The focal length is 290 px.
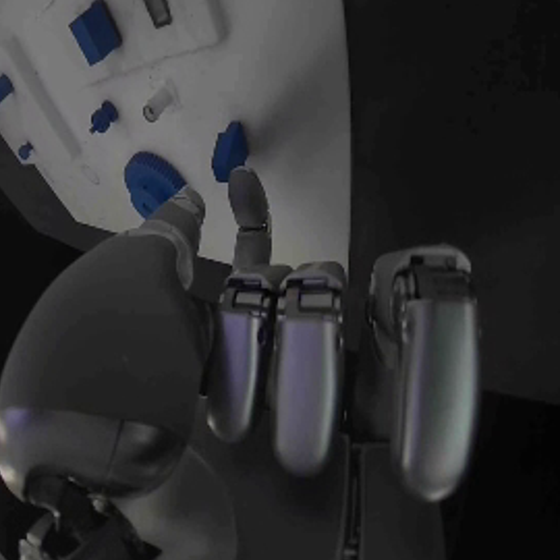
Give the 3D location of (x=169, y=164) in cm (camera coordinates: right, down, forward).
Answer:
(-7.9, -6.7, 18.7)

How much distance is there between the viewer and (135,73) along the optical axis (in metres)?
0.135

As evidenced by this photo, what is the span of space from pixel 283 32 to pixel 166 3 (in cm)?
5.2

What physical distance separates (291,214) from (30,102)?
0.779 ft

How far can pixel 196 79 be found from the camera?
129 mm

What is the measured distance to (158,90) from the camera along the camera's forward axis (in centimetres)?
13.6

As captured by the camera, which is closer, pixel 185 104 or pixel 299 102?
pixel 299 102

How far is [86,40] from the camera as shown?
0.094 meters

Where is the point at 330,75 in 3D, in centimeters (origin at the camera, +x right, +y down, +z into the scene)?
(2.5, -6.8, 10.9)

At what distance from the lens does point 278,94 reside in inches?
4.85

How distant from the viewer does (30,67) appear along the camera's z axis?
141mm

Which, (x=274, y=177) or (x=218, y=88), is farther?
(x=274, y=177)

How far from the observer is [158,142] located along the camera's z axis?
175 millimetres

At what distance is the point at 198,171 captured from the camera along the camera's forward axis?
0.183 metres

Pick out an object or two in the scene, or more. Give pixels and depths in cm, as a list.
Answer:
- peg (231,148): 13.5 cm

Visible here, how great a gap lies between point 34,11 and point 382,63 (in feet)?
0.714

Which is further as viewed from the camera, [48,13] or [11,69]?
[11,69]

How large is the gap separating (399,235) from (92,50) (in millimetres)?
190
